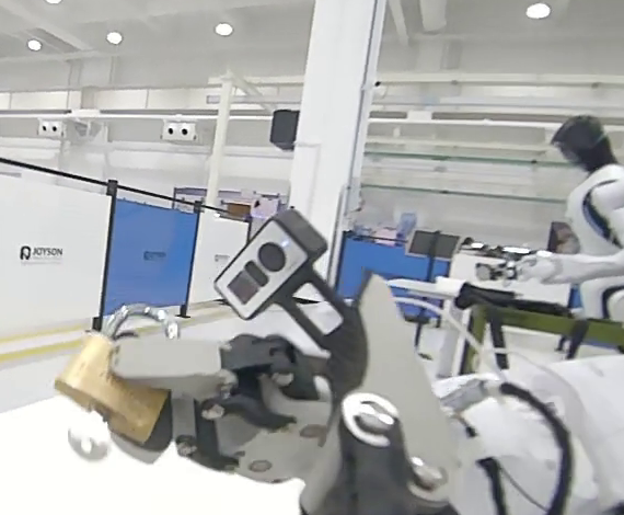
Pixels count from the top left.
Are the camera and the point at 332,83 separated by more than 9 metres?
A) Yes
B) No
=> B
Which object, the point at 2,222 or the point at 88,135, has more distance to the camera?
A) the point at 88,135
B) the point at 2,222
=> A
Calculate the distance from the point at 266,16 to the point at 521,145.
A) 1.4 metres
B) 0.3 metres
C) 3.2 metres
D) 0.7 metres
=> C
